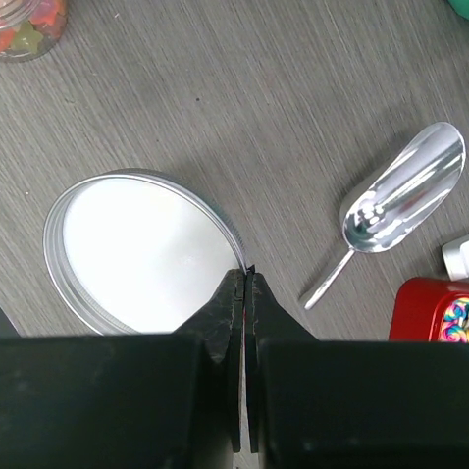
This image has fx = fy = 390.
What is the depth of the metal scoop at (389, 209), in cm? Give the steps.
Real size ≈ 16.5 cm
Opposite edges: (312, 293), (460, 134)
Apparent size = √((460 − 312)² + (293 − 134)²) = 217 px
Distance from the camera = focal length × real size / apparent size = 390 × 16.5 / 217 = 29.7 cm
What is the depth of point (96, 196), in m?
0.15
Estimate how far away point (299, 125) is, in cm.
31.5
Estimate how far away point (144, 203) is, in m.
0.15
